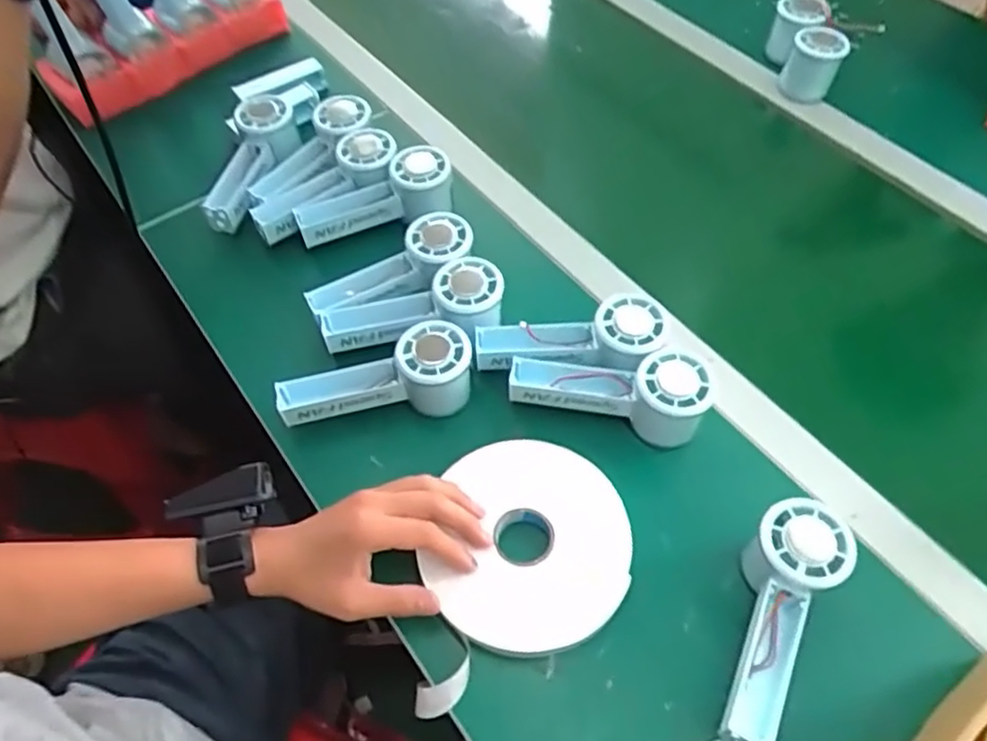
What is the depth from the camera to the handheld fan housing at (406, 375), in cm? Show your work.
Edge pixels: (275, 383), (470, 369)
True size across the line of sight ≈ 15.3 cm
Apparent size = √((470 - 275)² + (383 - 369)²) = 196 px
Focal length ≈ 690 px
Distance = focal length × true size / apparent size = 690 × 15.3 / 196 = 53.9 cm
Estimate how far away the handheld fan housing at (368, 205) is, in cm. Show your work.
Edge pixels: (294, 216), (452, 172)
True size across the line of sight ≈ 15.3 cm
Apparent size = √((452 - 294)² + (216 - 172)²) = 164 px
Distance = focal length × true size / apparent size = 690 × 15.3 / 164 = 64.4 cm
